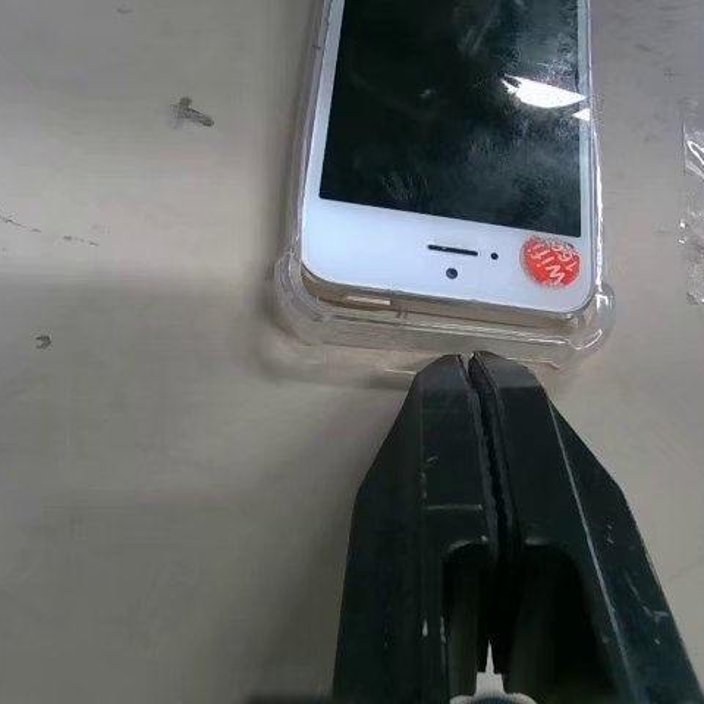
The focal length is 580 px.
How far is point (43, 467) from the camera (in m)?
0.09
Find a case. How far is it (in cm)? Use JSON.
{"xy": [330, 333], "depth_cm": 10.0}
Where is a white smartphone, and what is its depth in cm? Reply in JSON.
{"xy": [451, 184], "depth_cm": 10.5}
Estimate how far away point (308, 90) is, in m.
0.11
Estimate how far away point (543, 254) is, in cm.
10.5
